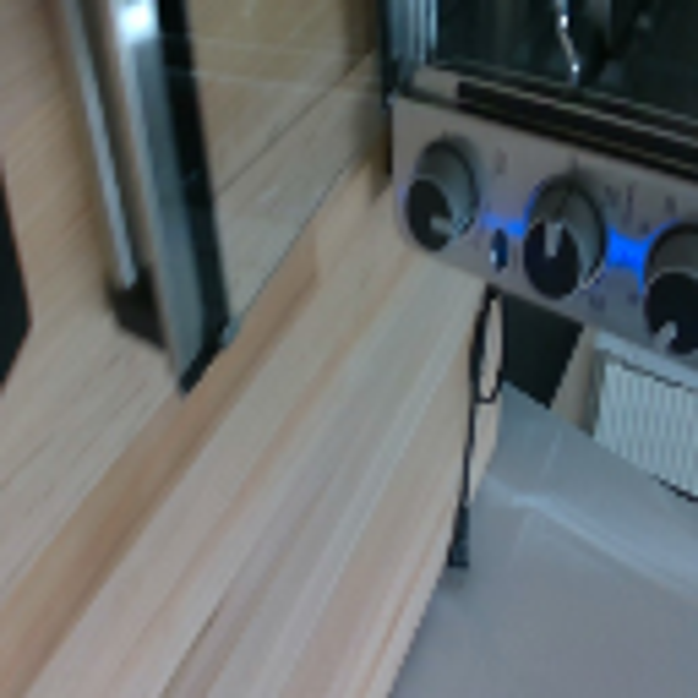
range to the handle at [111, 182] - 231 millimeters
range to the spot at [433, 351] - 559 millimeters
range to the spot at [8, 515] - 232 millimeters
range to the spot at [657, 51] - 338 millimeters
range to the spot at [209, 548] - 339 millimeters
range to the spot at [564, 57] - 341 millimeters
